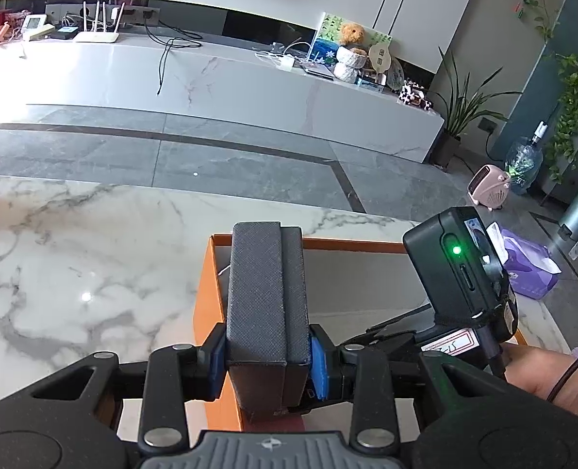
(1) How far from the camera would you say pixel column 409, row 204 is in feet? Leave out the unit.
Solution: 4.8
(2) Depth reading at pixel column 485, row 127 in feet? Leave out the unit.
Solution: 6.7
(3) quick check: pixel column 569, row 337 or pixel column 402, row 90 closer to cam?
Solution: pixel column 569, row 337
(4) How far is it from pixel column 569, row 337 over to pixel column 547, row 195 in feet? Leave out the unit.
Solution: 4.7
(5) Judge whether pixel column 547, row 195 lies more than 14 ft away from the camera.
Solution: no
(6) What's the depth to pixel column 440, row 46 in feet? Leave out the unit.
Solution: 5.3
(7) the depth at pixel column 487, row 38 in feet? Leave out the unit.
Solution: 5.3
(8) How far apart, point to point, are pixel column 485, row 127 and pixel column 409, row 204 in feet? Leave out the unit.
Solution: 3.7
